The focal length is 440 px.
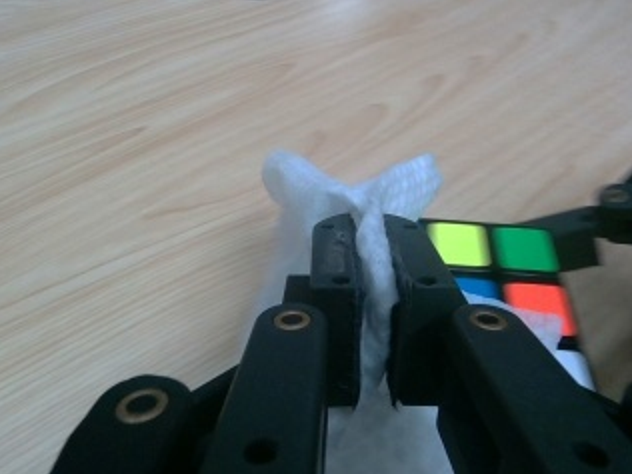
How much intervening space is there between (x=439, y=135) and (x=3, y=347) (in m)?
0.218

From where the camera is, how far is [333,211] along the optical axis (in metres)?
0.112

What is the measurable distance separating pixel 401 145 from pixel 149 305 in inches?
5.71

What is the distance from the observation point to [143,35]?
0.939 feet

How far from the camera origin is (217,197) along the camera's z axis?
0.205 metres

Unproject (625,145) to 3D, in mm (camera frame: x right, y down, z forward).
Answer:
(169, -50, 233)

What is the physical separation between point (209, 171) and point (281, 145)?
0.130ft

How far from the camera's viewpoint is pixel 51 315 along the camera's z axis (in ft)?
0.554

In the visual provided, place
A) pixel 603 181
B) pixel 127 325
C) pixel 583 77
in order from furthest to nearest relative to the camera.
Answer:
pixel 583 77, pixel 603 181, pixel 127 325

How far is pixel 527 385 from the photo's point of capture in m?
0.055

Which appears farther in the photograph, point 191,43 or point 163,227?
point 191,43

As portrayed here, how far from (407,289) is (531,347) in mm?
22

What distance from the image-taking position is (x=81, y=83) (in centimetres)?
25.5

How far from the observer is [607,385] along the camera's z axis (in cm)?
15.6

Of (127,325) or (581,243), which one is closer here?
(581,243)

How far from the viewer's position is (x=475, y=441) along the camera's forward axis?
0.208 feet

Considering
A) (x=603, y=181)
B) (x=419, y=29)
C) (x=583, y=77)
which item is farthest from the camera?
(x=419, y=29)

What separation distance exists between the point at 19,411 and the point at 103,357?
0.030 metres

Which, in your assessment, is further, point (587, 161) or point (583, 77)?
point (583, 77)

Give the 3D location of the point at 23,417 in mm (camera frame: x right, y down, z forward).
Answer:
(-99, 61, 147)

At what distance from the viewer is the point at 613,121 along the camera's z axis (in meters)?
0.245

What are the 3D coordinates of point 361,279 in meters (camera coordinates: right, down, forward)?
(0.009, 0.009, 0.088)
